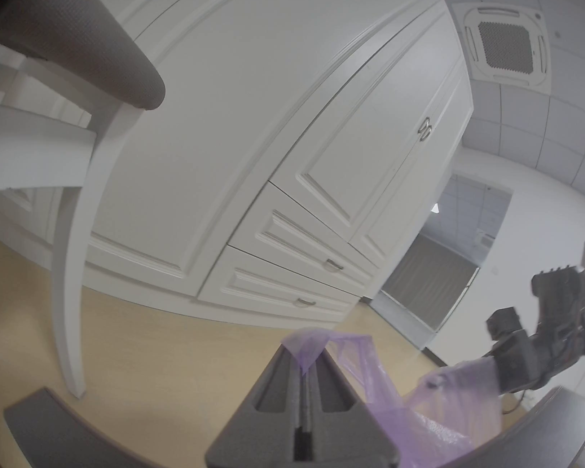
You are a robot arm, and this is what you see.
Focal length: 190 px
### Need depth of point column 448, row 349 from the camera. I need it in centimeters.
143.2

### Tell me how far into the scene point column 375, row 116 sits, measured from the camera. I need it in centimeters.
49.4

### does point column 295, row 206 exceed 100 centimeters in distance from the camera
no

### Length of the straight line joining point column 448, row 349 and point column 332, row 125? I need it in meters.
2.446

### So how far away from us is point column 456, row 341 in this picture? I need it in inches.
55.3

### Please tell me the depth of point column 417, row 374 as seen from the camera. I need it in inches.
39.6

